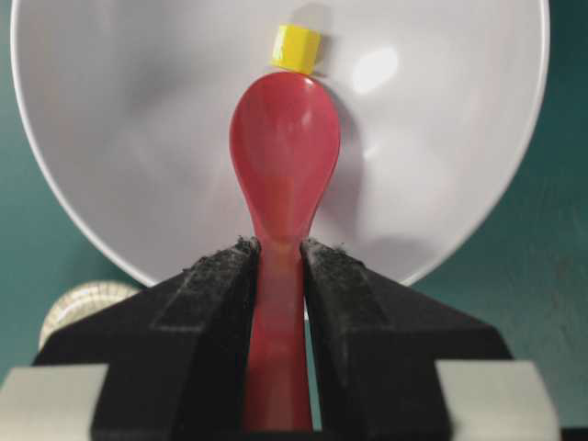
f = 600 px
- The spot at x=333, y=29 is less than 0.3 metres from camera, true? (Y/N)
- Y
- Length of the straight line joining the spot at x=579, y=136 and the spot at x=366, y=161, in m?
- approximately 0.083 metres
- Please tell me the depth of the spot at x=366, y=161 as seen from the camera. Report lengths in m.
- approximately 0.215 metres
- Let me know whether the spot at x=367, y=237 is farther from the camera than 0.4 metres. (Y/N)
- N
